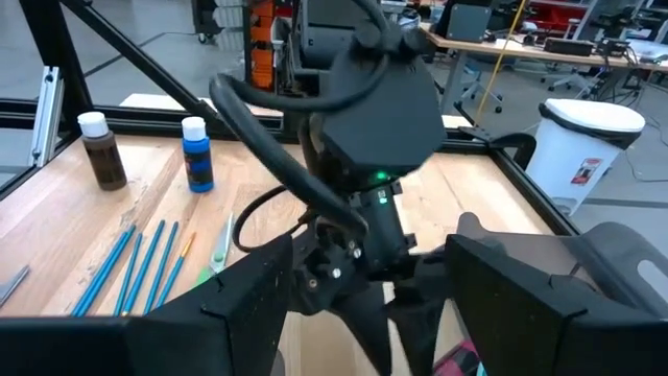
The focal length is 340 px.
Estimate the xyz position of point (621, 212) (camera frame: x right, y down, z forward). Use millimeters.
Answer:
(1764, 137, 2060)

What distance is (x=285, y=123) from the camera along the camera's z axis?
1.945 feet

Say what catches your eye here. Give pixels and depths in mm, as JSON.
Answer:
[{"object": "blue bottle", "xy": [195, 154], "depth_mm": 425}, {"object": "brown bottle", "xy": [101, 149], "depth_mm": 411}]

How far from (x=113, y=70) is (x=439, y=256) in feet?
12.115

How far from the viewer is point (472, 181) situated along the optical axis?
0.554 meters

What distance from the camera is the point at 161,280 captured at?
0.339 m

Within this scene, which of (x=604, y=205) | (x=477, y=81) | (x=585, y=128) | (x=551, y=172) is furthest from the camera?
(x=477, y=81)

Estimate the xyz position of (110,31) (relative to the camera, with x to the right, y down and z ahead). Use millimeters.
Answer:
(-325, -228, 478)

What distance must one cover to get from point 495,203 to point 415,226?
0.152 metres

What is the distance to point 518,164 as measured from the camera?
22.95 inches

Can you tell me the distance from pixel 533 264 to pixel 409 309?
0.247 meters

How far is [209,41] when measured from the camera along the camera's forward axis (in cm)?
389.2

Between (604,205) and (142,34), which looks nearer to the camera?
(604,205)

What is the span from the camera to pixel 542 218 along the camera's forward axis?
48.6cm

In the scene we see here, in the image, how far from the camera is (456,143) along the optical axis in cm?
62.8

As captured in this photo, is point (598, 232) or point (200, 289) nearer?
point (200, 289)

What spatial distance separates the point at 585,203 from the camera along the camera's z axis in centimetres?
210.4

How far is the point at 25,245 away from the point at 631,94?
4768 millimetres
